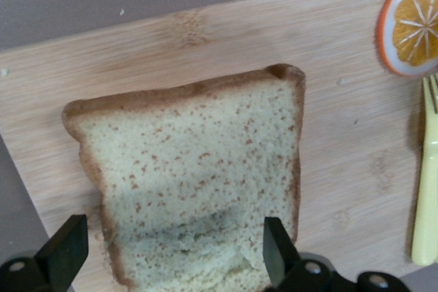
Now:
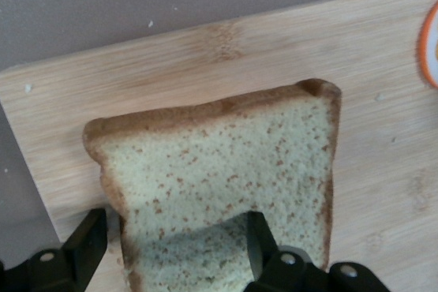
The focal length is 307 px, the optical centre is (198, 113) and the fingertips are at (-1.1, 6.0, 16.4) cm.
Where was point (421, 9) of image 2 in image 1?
out of view
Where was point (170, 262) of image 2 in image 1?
[147, 235]
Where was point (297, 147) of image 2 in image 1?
[265, 127]
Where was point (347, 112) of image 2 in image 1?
[311, 95]
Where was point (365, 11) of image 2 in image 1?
[325, 0]
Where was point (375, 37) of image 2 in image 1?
[335, 24]
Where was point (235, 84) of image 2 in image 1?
[203, 68]
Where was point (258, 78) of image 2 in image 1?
[224, 63]
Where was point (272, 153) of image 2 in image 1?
[241, 132]
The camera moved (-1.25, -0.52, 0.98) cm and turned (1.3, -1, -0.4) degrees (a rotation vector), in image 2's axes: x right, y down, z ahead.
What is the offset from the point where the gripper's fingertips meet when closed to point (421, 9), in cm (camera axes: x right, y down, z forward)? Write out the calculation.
In image 1: out of view, so can't triangulate
Estimated depth ≈ 15.5 cm
Right of the camera ≈ 11.5 cm
Down from the camera ≈ -5.4 cm
Offset = (right, down, depth) - fingertips = (11.5, -5.4, 15.5) - (-1.1, 6.0, 16.4) = (12.6, -11.4, -0.9) cm
Would the fingertips close on that exact spot? no
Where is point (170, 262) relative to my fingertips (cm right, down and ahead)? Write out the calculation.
In image 1: (147, 235)
Lens distortion: small
Corrected for the turn = (147, 235) rotated by (-1.3, 1, 0.4) degrees = (151, 242)
Disparity in y = 242 - 262 = -20 px
Pixels from centre = 242 - 113 = 129 px
Depth = (focal length * move down - pixels from centre * move ahead) / disparity = (307 * (-0.52) - 129 * 0.98) / (-20) = (-159.64 - 126.42) / (-20) = -286.06 / (-20) = 14.3 cm
Right of the camera = (x - centre x) * depth / focal length = (170 - 198) * 14.3 / 307 = -1.3 cm
Down from the camera = (y - centre y) * depth / focal length = (262 - 113) * 14.3 / 307 = 6.9 cm
Offset = (right, down, depth) - fingertips = (-1.3, 6.9, 14.3) - (-1.1, 6.0, 16.4) = (-0.2, 0.9, -2.1) cm
Would the fingertips close on that exact spot? yes
